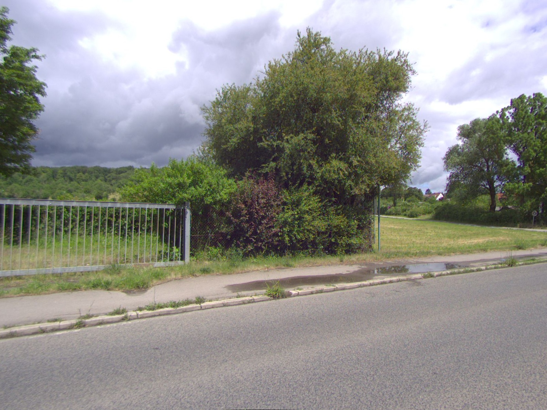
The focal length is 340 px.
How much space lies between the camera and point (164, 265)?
8639mm

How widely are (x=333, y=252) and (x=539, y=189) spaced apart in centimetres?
4464

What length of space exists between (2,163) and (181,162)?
433 inches

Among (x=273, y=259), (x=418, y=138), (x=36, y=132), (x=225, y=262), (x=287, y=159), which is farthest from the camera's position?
(x=36, y=132)

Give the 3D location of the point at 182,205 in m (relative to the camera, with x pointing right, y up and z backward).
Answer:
(-2.60, -0.02, -9.52)

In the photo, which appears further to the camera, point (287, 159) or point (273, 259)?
point (287, 159)

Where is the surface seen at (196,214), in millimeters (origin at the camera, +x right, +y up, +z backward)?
(-2404, -293, -10333)

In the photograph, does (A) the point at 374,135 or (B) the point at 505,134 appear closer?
(A) the point at 374,135

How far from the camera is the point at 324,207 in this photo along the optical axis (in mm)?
11619

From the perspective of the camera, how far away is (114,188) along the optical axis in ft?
31.6

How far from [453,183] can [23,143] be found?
54162mm

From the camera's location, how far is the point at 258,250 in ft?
32.8

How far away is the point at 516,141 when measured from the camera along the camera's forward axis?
44.0 m

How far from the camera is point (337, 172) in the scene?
450 inches

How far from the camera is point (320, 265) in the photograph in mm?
9462

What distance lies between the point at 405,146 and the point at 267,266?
7544mm

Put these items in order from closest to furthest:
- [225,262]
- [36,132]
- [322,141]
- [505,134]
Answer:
[225,262], [322,141], [36,132], [505,134]

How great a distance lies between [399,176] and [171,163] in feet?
28.8

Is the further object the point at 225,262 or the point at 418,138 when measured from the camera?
the point at 418,138

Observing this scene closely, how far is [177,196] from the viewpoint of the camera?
9431mm

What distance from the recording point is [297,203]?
1084 cm

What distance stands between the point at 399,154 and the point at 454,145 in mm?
48093

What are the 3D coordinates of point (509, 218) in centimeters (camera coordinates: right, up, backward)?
(2909, -156, -4243)
